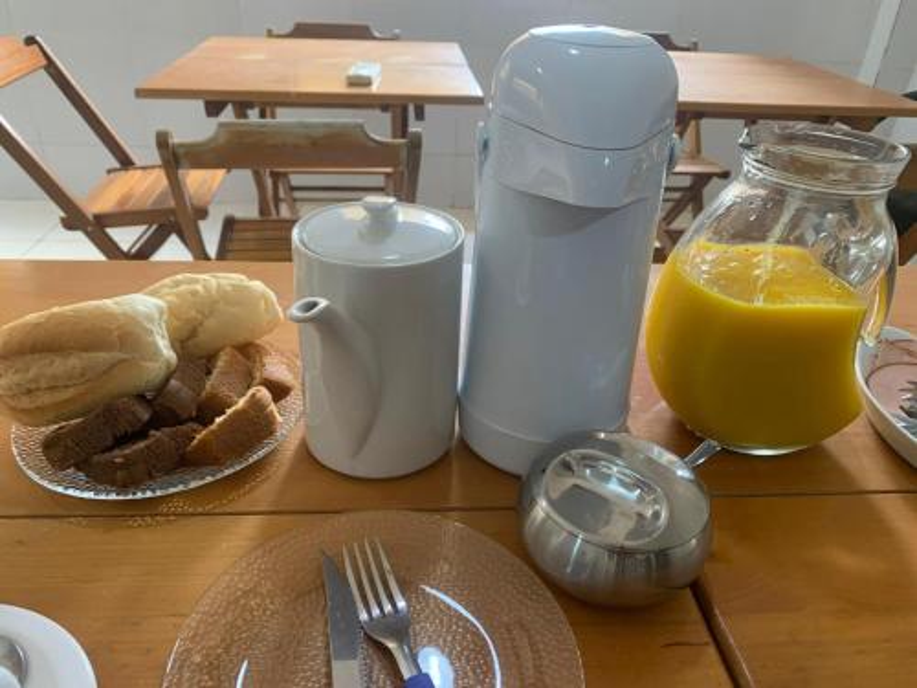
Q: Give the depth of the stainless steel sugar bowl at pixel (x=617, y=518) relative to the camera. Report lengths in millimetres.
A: about 606 millimetres
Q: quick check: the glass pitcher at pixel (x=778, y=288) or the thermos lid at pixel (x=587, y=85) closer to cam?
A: the thermos lid
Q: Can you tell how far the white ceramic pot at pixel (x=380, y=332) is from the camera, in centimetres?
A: about 65.3 centimetres
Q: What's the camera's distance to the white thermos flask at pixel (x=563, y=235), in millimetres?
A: about 640 millimetres
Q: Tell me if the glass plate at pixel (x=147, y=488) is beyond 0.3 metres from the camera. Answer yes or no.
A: yes
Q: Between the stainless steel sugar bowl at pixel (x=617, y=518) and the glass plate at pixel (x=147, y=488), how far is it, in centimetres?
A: about 31.3 centimetres
